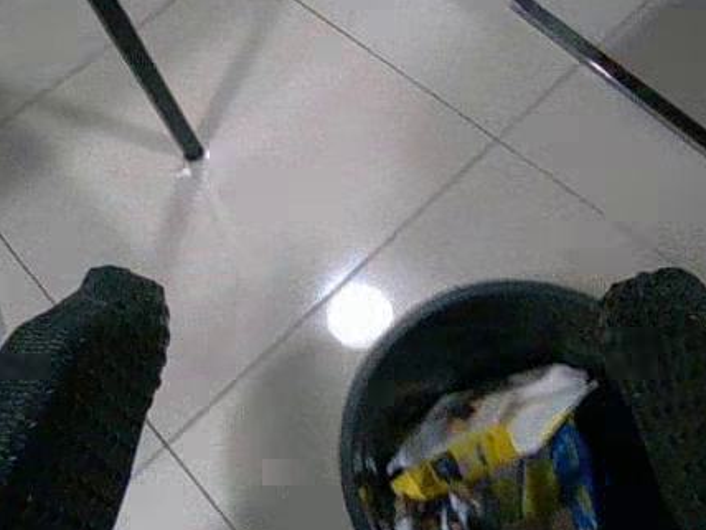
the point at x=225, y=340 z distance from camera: 77.8 centimetres
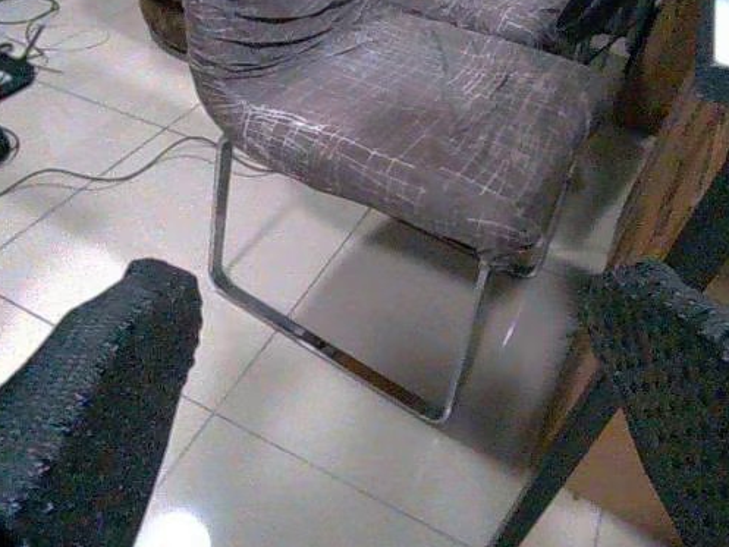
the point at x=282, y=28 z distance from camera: 77.6 centimetres
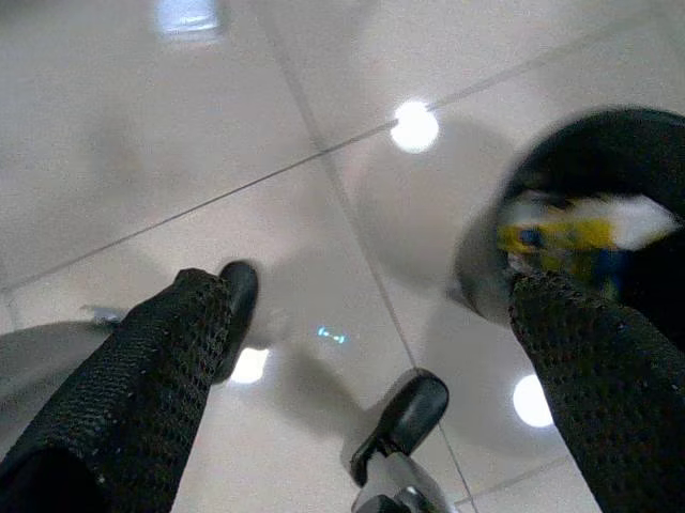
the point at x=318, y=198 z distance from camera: 65.1 centimetres
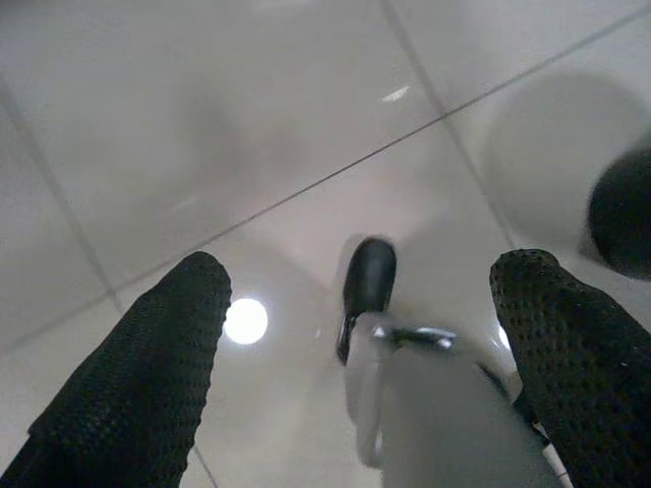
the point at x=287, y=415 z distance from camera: 60.0 centimetres
